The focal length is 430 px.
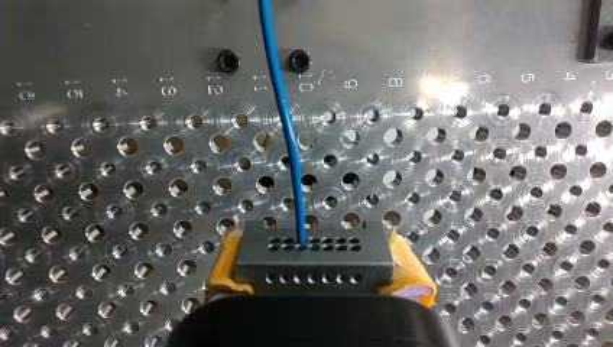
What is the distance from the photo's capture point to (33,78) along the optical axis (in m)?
0.19

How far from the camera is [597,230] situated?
0.22 m

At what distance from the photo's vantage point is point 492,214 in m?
0.21

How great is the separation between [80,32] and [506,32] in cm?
18.2

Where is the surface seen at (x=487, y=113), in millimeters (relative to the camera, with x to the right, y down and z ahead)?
(83, -33, 201)

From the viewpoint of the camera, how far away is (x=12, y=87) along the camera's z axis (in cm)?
18.6

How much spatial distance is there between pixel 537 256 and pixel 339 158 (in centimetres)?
11.4

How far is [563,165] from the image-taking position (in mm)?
210

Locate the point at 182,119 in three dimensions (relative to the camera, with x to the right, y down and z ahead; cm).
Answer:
(-5.6, -3.0, 19.4)

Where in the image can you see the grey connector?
[315, 250]

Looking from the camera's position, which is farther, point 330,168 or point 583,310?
point 583,310

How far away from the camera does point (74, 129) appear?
0.629 ft

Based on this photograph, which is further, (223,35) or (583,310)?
(583,310)

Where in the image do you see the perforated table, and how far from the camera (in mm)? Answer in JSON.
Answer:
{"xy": [469, 180], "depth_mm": 209}

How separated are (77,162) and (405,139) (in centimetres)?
14.9

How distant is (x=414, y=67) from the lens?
19.4cm

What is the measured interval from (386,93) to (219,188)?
8.9 cm

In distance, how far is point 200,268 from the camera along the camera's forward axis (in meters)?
0.21
